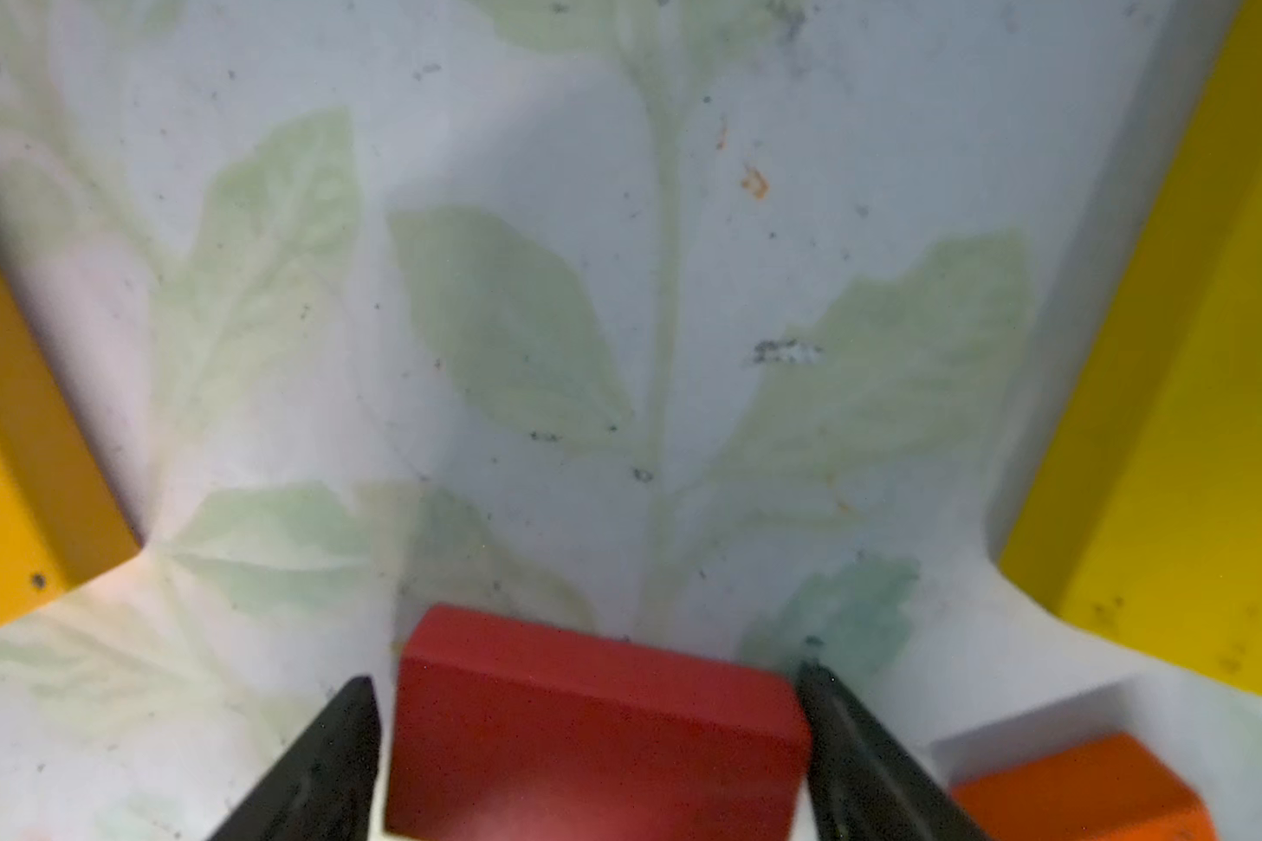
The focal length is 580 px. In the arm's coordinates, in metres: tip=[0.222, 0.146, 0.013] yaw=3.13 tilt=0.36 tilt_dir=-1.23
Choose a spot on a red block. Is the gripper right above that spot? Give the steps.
Red block: at (597, 732)
Spot straight below the gripper: (594, 691)
Offset right in the picture ~ 0.001 m
Offset up in the picture ~ 0.003 m
Picture right, in the arm's axes = (cos(yaw), sin(yaw)) = (cos(3.13), sin(3.13)) = (-1.000, 0.012)
Picture up, in the arm's axes = (-sin(yaw), cos(yaw)) = (-0.012, -1.000)
Move = offset right * picture right + offset up * picture up = 0.001 * (-1.000, 0.012) + 0.003 * (-0.012, -1.000) = (-0.001, -0.003) m
Target = tip + move = (0.222, 0.146) + (-0.001, -0.003) = (0.221, 0.143) m
Distance to move = sqrt((-0.001)**2 + (-0.003)**2) = 0.003 m
Lined up (within 0.02 m)? 0.003 < 0.02, so yes
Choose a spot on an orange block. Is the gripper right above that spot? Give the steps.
Orange block: at (1084, 802)
Spot straight below the gripper: (594, 691)
Offset right in the picture ~ 0.071 m
Offset up in the picture ~ -0.007 m
Picture right, in the arm's axes = (cos(yaw), sin(yaw)) = (cos(3.13), sin(3.13)) = (-1.000, 0.012)
Picture up, in the arm's axes = (-sin(yaw), cos(yaw)) = (-0.012, -1.000)
Move = offset right * picture right + offset up * picture up = 0.071 * (-1.000, 0.012) + (-0.007) * (-0.012, -1.000) = (-0.071, 0.008) m
Target = tip + move = (0.222, 0.146) + (-0.071, 0.008) = (0.151, 0.154) m
Distance to move = sqrt((-0.071)**2 + 0.008**2) = 0.071 m
Lined up (within 0.02 m)? 0.071 >= 0.02, so no
